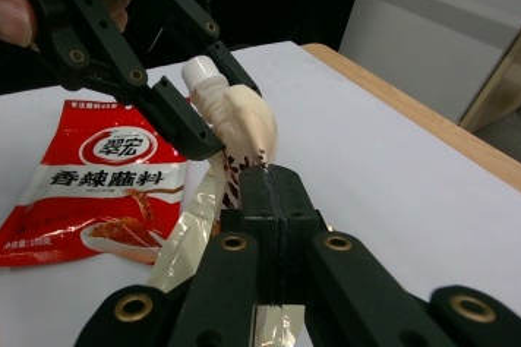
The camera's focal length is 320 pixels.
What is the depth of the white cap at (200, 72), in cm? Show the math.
Real span ≈ 1.8 cm
Opposite edges: (183, 79), (216, 67)
Span in the image = √((216 − 183)² + (79 − 67)²) = 35 px
Distance = focal length × real span / span in the image = 320 × 1.8 / 35 = 16.5 cm
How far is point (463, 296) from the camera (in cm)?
5.6
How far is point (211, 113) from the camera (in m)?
0.15
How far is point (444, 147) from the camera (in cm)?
39.8
